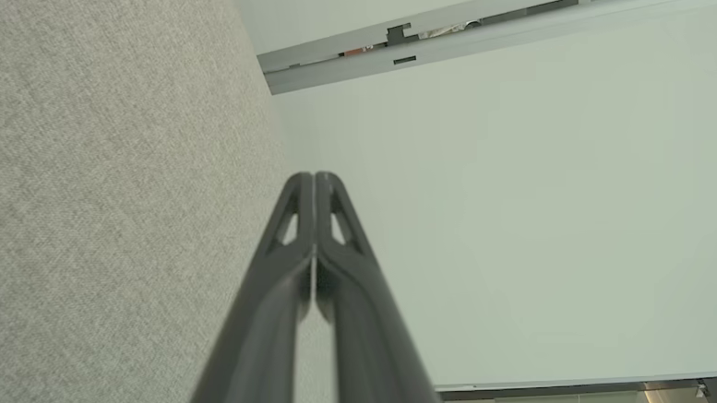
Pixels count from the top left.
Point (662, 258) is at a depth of 34.0 inches.
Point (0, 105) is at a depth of 5.3 inches.
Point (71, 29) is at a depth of 6.6 inches.
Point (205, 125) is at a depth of 10.5 inches.
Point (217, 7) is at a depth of 12.4 inches.
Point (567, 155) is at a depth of 30.3 inches.
